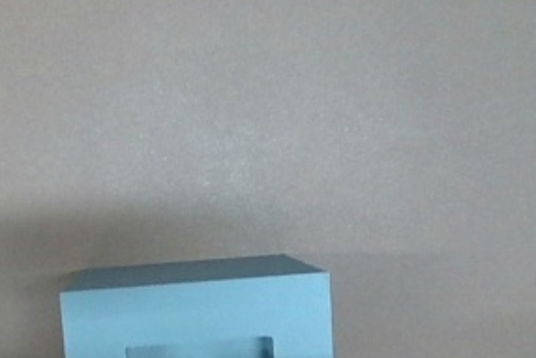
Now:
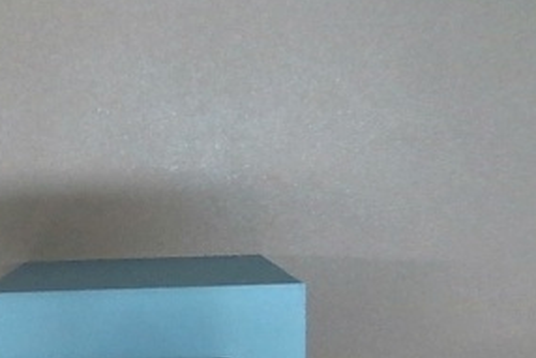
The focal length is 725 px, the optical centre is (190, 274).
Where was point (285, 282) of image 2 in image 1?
[311, 271]
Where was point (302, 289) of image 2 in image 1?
[326, 277]
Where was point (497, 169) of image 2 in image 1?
[485, 172]
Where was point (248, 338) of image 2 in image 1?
[283, 321]
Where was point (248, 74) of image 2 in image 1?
[266, 100]
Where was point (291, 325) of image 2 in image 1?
[317, 308]
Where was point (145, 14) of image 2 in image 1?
[176, 53]
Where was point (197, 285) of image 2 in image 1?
[239, 279]
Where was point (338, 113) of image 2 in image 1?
[345, 130]
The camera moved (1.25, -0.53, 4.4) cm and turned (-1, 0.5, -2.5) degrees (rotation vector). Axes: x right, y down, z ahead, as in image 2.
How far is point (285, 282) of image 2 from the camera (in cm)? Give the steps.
Match in image 1: (311, 271)
Lens distortion: small
Without the rotation = (311, 271) rotated by (1, -0.5, 2.5) degrees = (305, 263)
Parallax in x = 305 − 285 = 20 px
Pixels from centre = 305 − 190 = 115 px
Depth = (focal length × move right − pixels from centre × move ahead) ÷ parallax = (725 × 1.25 − 115 × 4.4) ÷ 20 = (906.25 − 506) ÷ 20 = 400.25 ÷ 20 = 20.0 cm
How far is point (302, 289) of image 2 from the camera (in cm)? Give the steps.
Match in image 1: (326, 277)
Lens distortion: small
Without the rotation = (326, 277) rotated by (1, -0.5, 2.5) degrees = (319, 270)
Parallax in y = 270 − 289 = -19 px
Pixels from centre = 270 − 274 = -4 px
Depth = (focal length × move down − pixels from centre × move ahead) ÷ parallax = (725 × (-0.53) − (-4) × 4.4) ÷ (-19) = (-384.25 − (-17.6)) ÷ (-19) = -366.65 ÷ (-19) = 19.3 cm
